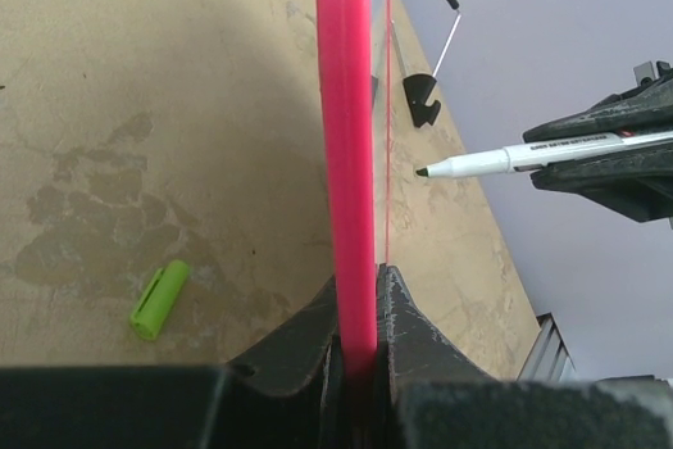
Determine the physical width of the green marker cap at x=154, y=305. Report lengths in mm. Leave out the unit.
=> 15
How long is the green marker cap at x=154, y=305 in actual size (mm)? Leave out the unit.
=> 41
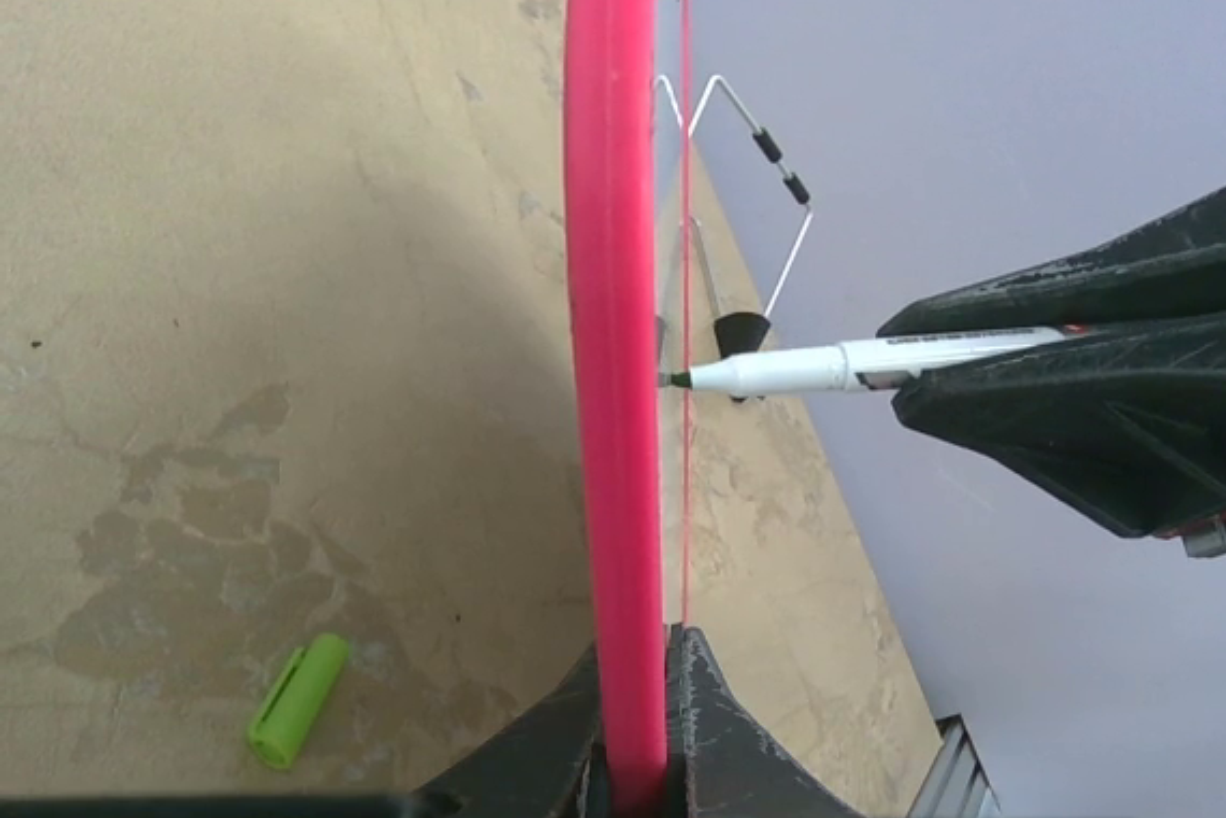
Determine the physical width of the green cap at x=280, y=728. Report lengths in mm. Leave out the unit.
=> 15
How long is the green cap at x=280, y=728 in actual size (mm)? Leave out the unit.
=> 41
